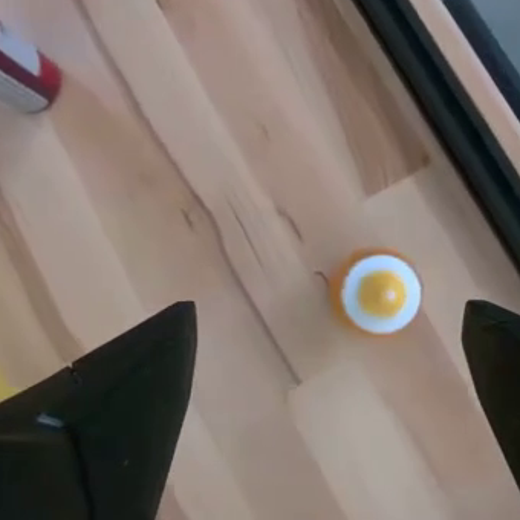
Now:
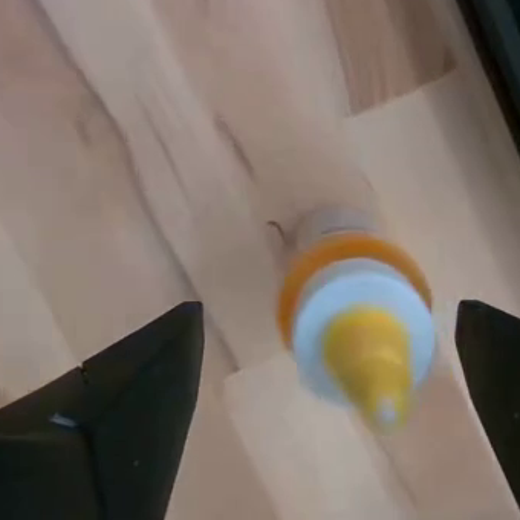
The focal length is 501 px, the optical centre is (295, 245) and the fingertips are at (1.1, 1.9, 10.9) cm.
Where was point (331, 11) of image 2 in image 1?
[346, 133]
